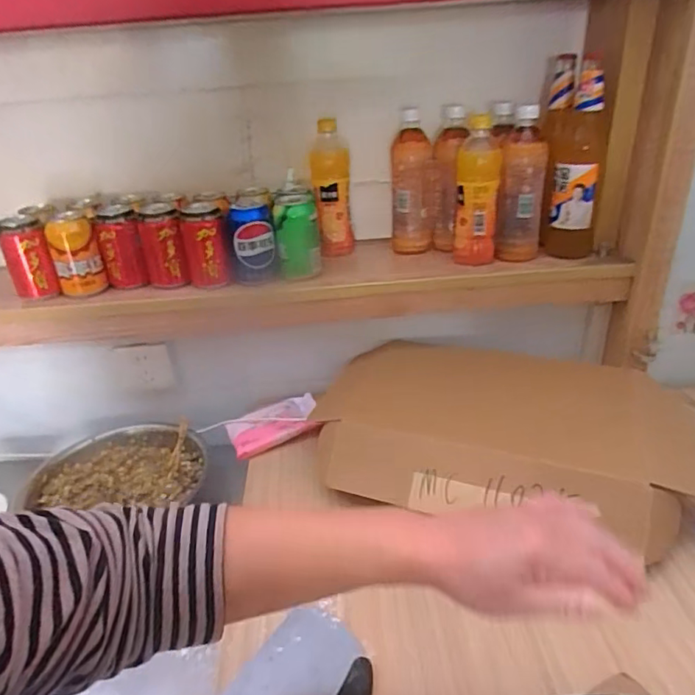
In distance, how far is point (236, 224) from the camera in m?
0.75

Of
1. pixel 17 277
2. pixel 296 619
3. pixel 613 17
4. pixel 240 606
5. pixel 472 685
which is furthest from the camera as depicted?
pixel 17 277

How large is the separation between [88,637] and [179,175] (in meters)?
0.81

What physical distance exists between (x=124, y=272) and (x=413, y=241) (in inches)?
17.72

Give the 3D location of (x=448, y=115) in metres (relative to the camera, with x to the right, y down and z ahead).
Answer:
(0.159, -0.363, 0.847)

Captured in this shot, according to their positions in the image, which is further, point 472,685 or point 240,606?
point 472,685

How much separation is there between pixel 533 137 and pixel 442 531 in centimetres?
65.4

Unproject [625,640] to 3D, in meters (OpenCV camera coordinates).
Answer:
(0.260, 0.275, 0.505)

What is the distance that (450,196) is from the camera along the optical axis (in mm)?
844

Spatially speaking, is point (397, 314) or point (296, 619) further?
point (397, 314)

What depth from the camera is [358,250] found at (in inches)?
36.17

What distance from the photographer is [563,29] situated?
0.84 metres

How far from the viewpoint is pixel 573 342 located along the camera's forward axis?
0.89 m

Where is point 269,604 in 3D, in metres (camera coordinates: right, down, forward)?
(-0.053, 0.176, 0.370)

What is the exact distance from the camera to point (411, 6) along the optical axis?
26.74 inches

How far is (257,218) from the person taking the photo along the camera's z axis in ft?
2.46

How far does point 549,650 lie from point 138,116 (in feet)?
3.03

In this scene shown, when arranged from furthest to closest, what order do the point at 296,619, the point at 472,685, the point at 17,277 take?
the point at 17,277 → the point at 296,619 → the point at 472,685

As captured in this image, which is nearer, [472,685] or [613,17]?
[472,685]

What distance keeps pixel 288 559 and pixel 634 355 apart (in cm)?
68.5

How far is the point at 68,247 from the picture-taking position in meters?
0.75

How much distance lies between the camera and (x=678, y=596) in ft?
1.78

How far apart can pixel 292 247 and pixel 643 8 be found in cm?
55.1
